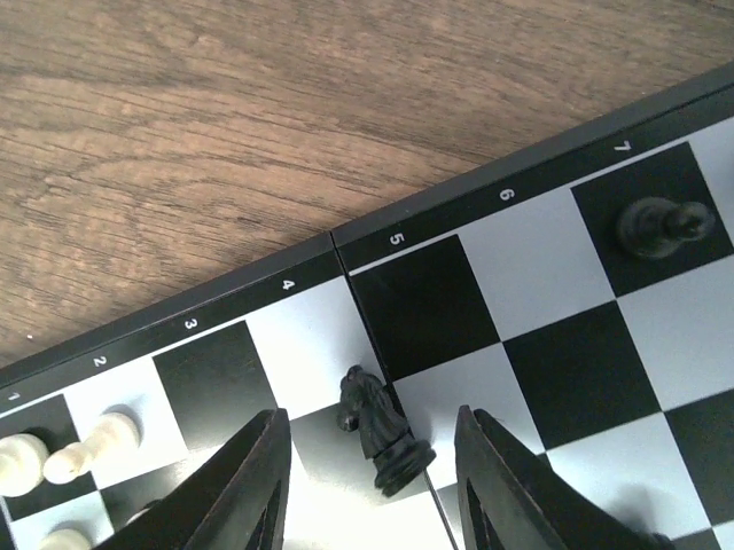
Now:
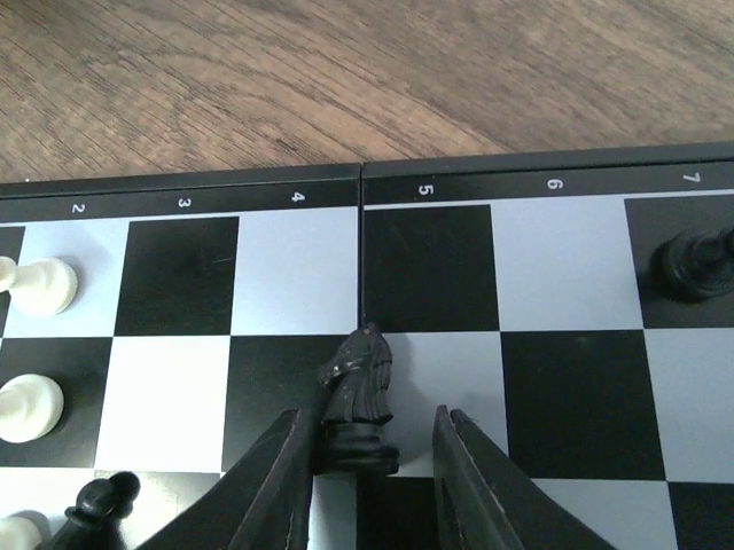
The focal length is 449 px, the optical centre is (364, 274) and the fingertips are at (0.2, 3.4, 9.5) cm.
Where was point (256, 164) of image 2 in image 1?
[230, 249]
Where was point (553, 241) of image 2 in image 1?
[521, 248]
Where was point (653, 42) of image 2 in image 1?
out of view
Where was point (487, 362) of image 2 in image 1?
[500, 370]
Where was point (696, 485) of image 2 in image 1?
[685, 406]
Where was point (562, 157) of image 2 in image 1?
[505, 165]
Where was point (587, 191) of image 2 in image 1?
[537, 192]
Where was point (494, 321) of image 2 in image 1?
[494, 335]
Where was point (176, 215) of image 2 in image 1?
[190, 338]
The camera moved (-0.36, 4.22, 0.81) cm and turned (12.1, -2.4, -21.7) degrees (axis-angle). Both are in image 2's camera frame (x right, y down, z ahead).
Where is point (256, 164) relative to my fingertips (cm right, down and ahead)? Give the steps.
In image 1: (230, 249)
Lens distortion: small
Corrected for the turn = (230, 249) rotated by (-12.1, 2.4, 21.7) degrees = (251, 298)
Disparity in y = 298 − 164 = 134 px
Pixels from centre = 298 − 274 = 24 px
Depth = (focal length × move down − pixels from centre × move ahead) / disparity = (449 × 4.22 − 24 × 0.81) / 134 = (1894.78 − 19.44) / 134 = 1875.34 / 134 = 14.0 cm
Right of the camera = (x − centre x) × depth / focal length = (256 − 364) × 14.0 / 449 = -3.4 cm
Down from the camera = (y − centre y) × depth / focal length = (164 − 274) × 14.0 / 449 = -3.4 cm
Offset = (right, down, depth) − fingertips = (-3.4, -3.4, 14.0) − (0.2, 3.4, 9.5) = (-3.6, -6.8, 4.5) cm
Between the fingers? no
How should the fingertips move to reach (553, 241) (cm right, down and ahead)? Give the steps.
In image 1: (521, 248)
Lens distortion: small
Corrected for the turn = (521, 248) rotated by (-12.1, 2.4, 21.7) degrees = (526, 408)
Disparity in y = 408 − 241 = 167 px
Pixels from centre = 408 − 274 = 134 px
Depth = (focal length × move down − pixels from centre × move ahead) / disparity = (449 × 4.22 − 134 × 0.81) / 167 = (1894.78 − 108.54) / 167 = 1786.24 / 167 = 10.7 cm
Right of the camera = (x − centre x) × depth / focal length = (553 − 364) × 10.7 / 449 = 4.5 cm
Down from the camera = (y − centre y) × depth / focal length = (241 − 274) × 10.7 / 449 = -0.8 cm
Offset = (right, down, depth) − fingertips = (4.5, -0.8, 10.7) − (0.2, 3.4, 9.5) = (4.3, -4.2, 1.2) cm
Between the fingers? no
